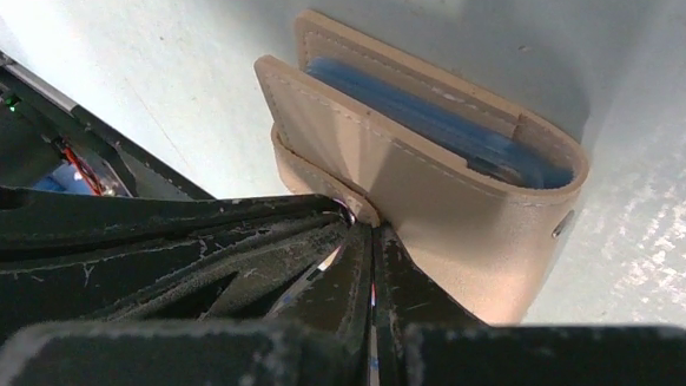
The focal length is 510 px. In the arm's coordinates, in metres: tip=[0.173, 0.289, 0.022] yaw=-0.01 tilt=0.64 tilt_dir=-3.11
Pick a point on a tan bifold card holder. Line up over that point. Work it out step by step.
Tan bifold card holder: at (477, 224)
Where the gripper would land: (401, 200)
Error right in the image: about 0.030 m
Error up in the image: about 0.034 m (measured parallel to the ground, though from here the point appears below the landing spot)
Image right, in the arm's axes = (cos(yaw), sin(yaw)) = (cos(-0.01), sin(-0.01)) = (1.000, -0.010)
Image up, in the arm's axes = (-sin(yaw), cos(yaw)) = (0.010, 1.000)
Move = error right * image right + error up * image up = 0.030 * (1.000, -0.010) + 0.034 * (0.010, 1.000) = (0.030, 0.034) m
Target = tip + move = (0.173, 0.289) + (0.030, 0.034) = (0.203, 0.323) m
Length of the move = sqrt(0.030^2 + 0.034^2) = 0.045 m
Lined up to begin with (within 0.02 m)? 0.045 >= 0.02, so no
